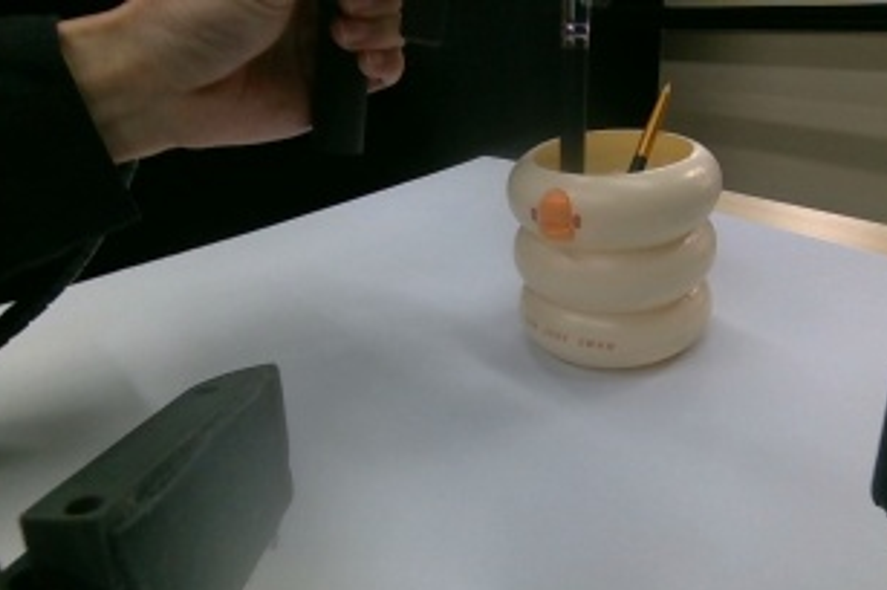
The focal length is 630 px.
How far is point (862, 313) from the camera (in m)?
0.341
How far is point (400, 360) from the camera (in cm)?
34.6
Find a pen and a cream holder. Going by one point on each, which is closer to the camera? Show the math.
Pen: pixel (663, 102), depth: about 32.5 cm
Cream holder: pixel (616, 238), depth: about 27.4 cm
Compare the depths: 27.4 < 32.5
Answer: cream holder
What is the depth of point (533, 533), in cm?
23.4
